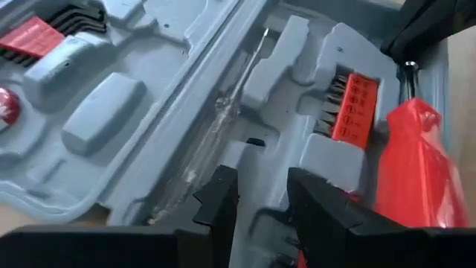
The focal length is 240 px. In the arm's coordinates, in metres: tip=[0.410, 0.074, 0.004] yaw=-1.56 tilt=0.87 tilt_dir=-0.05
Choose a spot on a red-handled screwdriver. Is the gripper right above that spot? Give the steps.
Red-handled screwdriver: pixel (408, 167)
Going straight down, the gripper lands at: (260, 181)
Error right in the image ≈ 0.061 m
Error up in the image ≈ 0.000 m
Image right, in the arm's axes = (cos(yaw), sin(yaw)) = (cos(-1.56), sin(-1.56)) = (0.011, -1.000)
Image up, in the arm's axes = (-sin(yaw), cos(yaw)) = (1.000, 0.011)
Move = error right * image right + error up * image up = 0.061 * (0.011, -1.000) + 0.000 * (1.000, 0.011) = (0.001, -0.061) m
New position = tip + move = (0.410, 0.074) + (0.001, -0.061) = (0.411, 0.013) m
Length of the move = sqrt(0.001^2 + (-0.061)^2) = 0.061 m
Lined up (within 0.02 m)? 0.061 >= 0.02, so no
